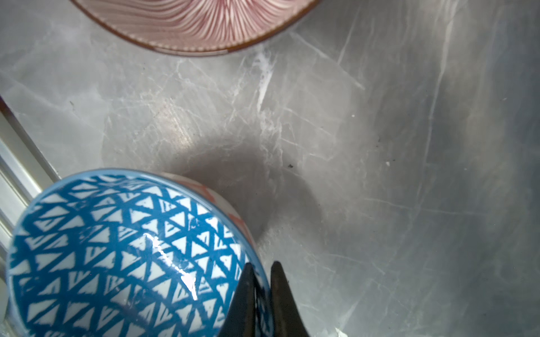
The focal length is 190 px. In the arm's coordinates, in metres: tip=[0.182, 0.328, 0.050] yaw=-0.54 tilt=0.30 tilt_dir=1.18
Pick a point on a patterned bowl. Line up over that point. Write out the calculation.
Patterned bowl: at (130, 252)
Going straight down, the gripper lands at: (265, 272)
Offset right in the picture: about -0.090 m
Offset up in the picture: about -0.009 m (as if seen from straight overhead; perspective puts the point's pixel above the landing spot)
Picture right, in the arm's axes = (cos(yaw), sin(yaw)) = (cos(-0.54), sin(-0.54)) = (0.858, -0.514)
Picture up, in the arm's axes = (-sin(yaw), cos(yaw)) = (0.514, 0.858)
Move = offset right * picture right + offset up * picture up = -0.090 * (0.858, -0.514) + (-0.009) * (0.514, 0.858) = (-0.082, 0.039) m
New position = tip + move = (0.182, 0.328) + (-0.082, 0.039) = (0.100, 0.367) m
Distance to move = sqrt((-0.082)^2 + 0.039^2) = 0.091 m
Already lined up (within 0.02 m)? 0.091 >= 0.02, so no
